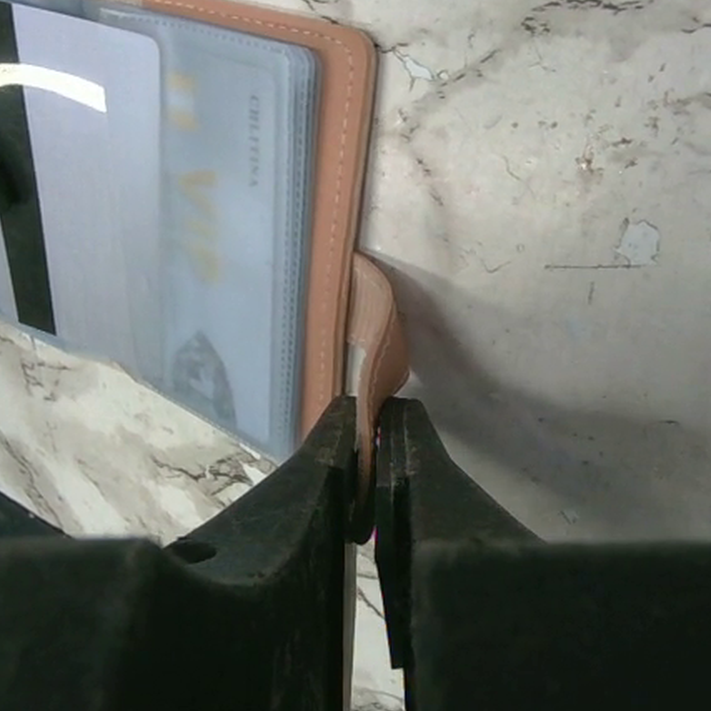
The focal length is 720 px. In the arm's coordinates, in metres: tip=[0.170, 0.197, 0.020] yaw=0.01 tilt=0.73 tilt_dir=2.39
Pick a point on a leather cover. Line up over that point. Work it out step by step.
Leather cover: pixel (353, 317)
Where the gripper would land: (402, 392)
Offset right in the image ≈ -0.009 m
Offset up in the image ≈ 0.016 m
Image right, in the arm's axes = (cos(yaw), sin(yaw)) = (cos(0.01), sin(0.01)) = (1.000, 0.010)
Image up, in the arm's axes = (-sin(yaw), cos(yaw)) = (-0.010, 1.000)
Move = offset right × image right + offset up × image up = -0.009 × (1.000, 0.010) + 0.016 × (-0.010, 1.000) = (-0.009, 0.016) m
Target = tip + move = (0.170, 0.197) + (-0.009, 0.016) = (0.161, 0.213) m
Distance to move = √((-0.009)² + 0.016²) = 0.018 m
Already lined up (within 0.02 m)? 0.018 < 0.02, so yes
